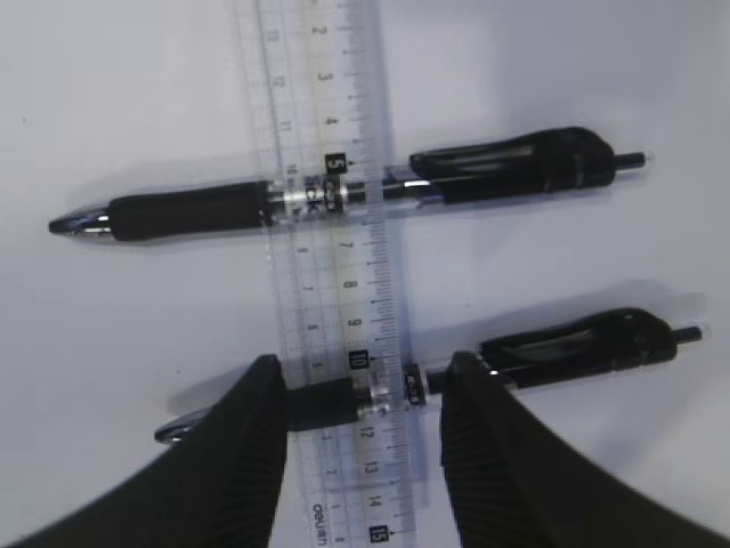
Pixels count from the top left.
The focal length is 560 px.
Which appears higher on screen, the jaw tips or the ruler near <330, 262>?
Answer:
The ruler near <330, 262>.
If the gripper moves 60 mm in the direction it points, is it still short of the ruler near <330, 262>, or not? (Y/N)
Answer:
N.
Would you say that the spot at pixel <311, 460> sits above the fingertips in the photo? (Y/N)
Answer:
N.
